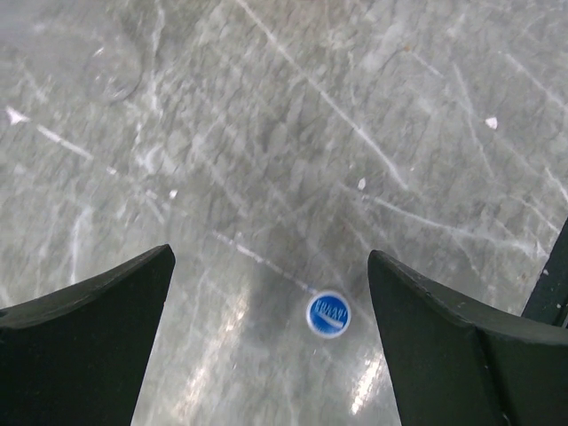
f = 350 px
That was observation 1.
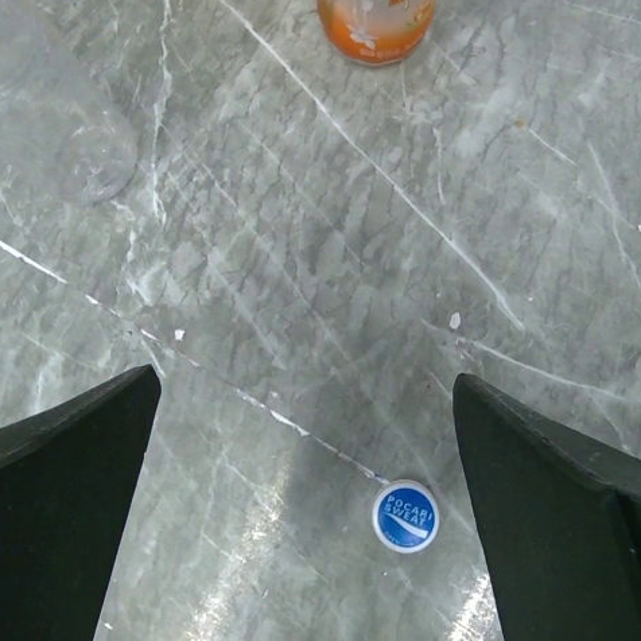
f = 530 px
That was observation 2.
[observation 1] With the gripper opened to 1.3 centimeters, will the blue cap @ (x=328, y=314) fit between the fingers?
nope
